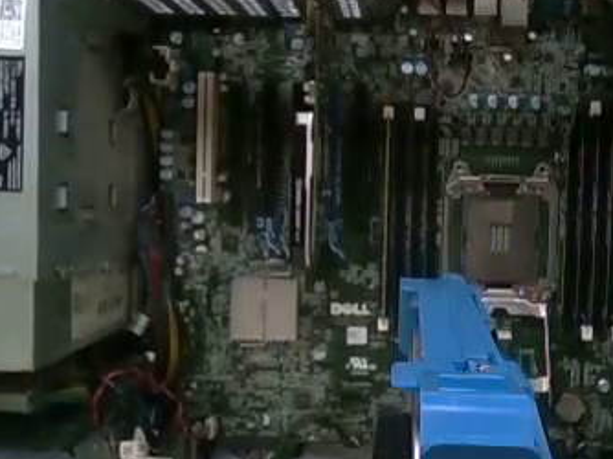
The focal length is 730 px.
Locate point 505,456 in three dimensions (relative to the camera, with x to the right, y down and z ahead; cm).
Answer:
(3.2, 3.7, 11.5)

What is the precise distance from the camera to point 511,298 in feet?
1.559

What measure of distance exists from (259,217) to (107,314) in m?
0.114

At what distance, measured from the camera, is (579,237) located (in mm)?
473

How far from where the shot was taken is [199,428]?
51.4 cm

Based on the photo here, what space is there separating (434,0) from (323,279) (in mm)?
198

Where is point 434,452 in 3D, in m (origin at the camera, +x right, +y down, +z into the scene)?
(0.021, 0.036, 0.117)

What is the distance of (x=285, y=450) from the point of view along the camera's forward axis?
51.1 centimetres

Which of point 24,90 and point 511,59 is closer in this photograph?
point 24,90

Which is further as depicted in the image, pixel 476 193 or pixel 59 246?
pixel 476 193

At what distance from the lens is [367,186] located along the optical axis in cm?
49.1

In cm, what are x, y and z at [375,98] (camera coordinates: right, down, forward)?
(4.7, -8.8, 48.8)

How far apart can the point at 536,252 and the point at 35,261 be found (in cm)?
30.4

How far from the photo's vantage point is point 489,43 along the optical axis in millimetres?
474

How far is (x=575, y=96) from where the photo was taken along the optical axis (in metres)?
0.469

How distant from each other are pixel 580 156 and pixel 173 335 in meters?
0.285

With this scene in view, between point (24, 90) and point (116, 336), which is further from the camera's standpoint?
point (116, 336)

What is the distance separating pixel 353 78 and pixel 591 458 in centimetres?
30.7

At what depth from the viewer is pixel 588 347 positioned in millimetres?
476

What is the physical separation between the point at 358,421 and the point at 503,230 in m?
0.164

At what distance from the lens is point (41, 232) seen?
0.373m
